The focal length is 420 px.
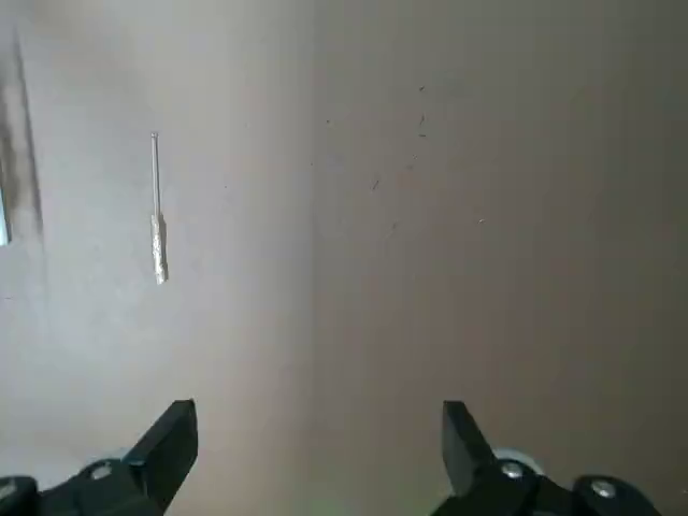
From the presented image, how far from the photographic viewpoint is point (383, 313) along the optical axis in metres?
0.571

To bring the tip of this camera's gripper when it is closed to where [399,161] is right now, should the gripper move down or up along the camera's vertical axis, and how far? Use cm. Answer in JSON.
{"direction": "up", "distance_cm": 17.9}

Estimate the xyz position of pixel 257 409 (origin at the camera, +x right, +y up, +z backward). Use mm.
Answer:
(-128, -217, -602)

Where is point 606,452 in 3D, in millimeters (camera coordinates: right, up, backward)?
(384, -282, -606)

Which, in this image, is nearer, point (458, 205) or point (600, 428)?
point (458, 205)

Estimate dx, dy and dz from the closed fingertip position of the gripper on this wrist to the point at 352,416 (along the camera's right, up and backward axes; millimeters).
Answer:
(18, -173, -447)

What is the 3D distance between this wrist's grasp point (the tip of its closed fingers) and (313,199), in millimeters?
409

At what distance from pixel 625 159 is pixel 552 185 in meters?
0.096

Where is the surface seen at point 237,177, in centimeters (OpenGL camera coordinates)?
(-14.0, 10.6, -53.6)

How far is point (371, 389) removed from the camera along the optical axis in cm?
59.3

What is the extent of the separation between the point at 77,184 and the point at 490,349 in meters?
0.598

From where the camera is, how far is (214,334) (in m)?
0.581

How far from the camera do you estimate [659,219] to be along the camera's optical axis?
1.769 feet

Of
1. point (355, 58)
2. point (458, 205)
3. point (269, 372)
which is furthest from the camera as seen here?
point (269, 372)

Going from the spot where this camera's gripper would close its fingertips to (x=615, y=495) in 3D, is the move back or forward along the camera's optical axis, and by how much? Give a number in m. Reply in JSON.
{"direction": "back", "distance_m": 0.069}

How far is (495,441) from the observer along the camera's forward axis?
60.6 cm

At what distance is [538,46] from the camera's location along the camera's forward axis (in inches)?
19.67

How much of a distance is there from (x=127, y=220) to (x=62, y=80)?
7.38 inches

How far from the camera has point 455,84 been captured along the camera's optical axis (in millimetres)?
510

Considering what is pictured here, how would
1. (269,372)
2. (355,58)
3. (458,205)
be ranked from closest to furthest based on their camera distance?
(355,58) < (458,205) < (269,372)

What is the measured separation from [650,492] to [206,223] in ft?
2.473

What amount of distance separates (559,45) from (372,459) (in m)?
0.609

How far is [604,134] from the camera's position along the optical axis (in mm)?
519

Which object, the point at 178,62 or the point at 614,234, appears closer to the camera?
the point at 178,62

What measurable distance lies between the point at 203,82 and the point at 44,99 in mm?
205

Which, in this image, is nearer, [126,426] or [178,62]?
[178,62]

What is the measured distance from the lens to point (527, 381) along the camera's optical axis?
587mm
